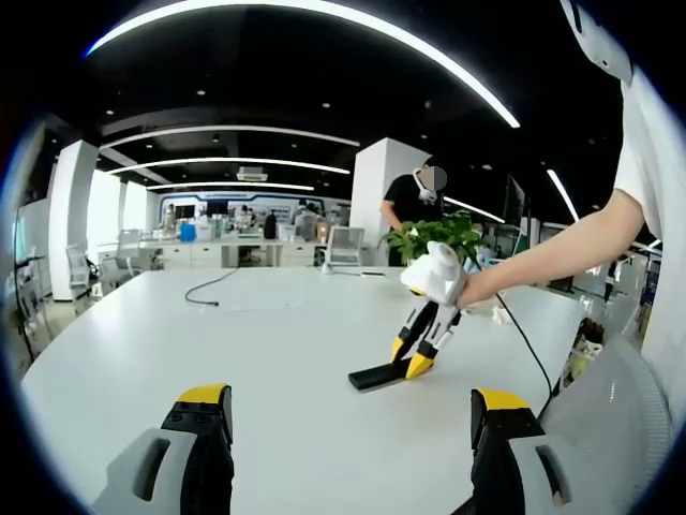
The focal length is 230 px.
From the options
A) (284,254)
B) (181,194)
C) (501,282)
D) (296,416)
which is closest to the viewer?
(296,416)

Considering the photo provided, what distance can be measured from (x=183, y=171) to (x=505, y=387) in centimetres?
623.4

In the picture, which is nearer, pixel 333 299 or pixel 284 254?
pixel 333 299

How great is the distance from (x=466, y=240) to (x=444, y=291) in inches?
20.33

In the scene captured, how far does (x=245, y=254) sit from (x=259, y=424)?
12.674 ft

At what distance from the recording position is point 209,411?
0.221 feet

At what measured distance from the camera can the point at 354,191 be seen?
3745mm

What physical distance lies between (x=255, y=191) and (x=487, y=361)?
17.974 ft

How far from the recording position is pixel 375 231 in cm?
301.2

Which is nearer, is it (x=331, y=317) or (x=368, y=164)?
(x=331, y=317)

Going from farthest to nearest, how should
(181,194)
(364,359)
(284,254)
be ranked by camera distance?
(181,194)
(284,254)
(364,359)

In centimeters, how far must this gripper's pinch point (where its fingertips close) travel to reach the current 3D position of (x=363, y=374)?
21.6

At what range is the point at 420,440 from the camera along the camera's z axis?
8.08 inches

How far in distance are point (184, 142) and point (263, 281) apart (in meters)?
4.038

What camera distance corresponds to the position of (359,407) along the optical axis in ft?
0.863

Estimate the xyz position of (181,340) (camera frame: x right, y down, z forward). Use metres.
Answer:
(-0.341, 0.123, 0.338)

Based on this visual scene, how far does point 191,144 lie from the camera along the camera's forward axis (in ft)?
9.112

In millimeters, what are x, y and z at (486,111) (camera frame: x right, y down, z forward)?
(1555, -1980, 1794)

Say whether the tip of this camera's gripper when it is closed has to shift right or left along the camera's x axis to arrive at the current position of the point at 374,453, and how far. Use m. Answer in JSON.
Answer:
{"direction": "right", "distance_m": 0.023}

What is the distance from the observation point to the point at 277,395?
0.265 metres

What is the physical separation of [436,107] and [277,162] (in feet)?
11.576

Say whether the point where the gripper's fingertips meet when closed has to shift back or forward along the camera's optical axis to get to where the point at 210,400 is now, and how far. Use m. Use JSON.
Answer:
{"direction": "back", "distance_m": 0.049}

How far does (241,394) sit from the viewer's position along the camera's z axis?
0.823 feet

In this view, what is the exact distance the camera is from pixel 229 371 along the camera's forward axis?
0.959 feet

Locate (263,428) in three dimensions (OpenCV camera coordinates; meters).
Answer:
(-0.105, 0.172, 0.203)

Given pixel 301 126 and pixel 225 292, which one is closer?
pixel 225 292

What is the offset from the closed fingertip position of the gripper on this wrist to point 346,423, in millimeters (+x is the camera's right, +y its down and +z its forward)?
(-7, 124, 108)
